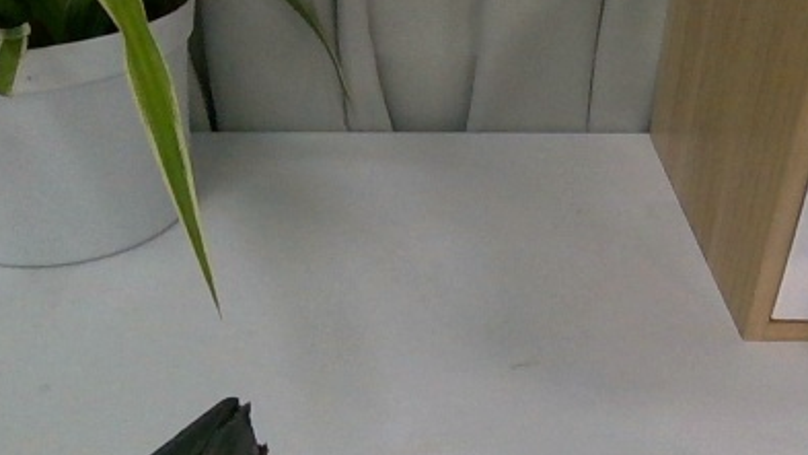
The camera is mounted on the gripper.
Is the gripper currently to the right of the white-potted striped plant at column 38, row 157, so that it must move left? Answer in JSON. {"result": true}
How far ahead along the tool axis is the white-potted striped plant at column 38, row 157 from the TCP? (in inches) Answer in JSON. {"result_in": 12.5}
